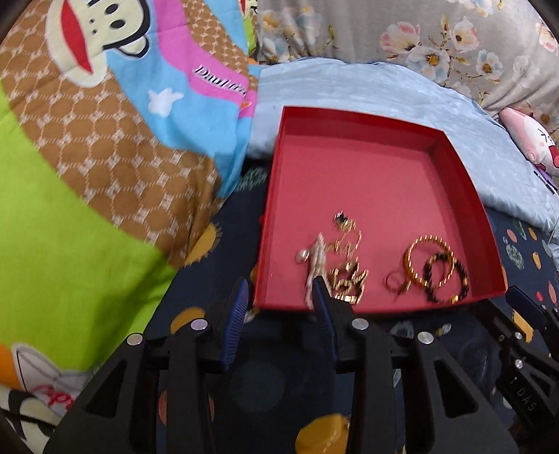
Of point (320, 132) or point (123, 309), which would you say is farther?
point (320, 132)

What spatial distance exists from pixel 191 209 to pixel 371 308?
212mm

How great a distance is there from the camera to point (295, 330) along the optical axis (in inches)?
6.53

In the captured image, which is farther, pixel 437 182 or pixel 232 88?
pixel 232 88

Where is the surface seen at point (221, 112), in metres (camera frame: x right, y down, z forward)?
(-0.087, -0.170, 0.292)

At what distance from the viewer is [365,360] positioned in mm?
57

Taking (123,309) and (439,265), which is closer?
(123,309)

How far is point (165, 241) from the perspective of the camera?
191mm

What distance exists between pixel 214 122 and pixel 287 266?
22.2cm

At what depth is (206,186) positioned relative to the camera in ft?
0.77

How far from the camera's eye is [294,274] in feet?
0.64

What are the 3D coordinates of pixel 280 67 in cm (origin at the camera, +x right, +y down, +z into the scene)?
(0.2, -53.9, 61.4)

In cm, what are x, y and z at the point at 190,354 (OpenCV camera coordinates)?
(-3.0, 4.2, 6.1)

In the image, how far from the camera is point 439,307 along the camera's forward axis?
0.13 meters

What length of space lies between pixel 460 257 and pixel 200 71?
0.50 metres

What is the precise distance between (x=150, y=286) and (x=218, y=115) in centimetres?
24.6

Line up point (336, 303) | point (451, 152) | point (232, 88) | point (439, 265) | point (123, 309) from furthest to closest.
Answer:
1. point (232, 88)
2. point (451, 152)
3. point (439, 265)
4. point (123, 309)
5. point (336, 303)

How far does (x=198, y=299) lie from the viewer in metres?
0.18

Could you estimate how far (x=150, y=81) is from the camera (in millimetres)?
235

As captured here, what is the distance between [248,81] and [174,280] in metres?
0.40

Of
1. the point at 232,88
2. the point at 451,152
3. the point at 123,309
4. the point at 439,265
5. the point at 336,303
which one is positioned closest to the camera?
the point at 336,303

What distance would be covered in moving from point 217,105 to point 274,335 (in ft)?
1.05

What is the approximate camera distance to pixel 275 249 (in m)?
0.21
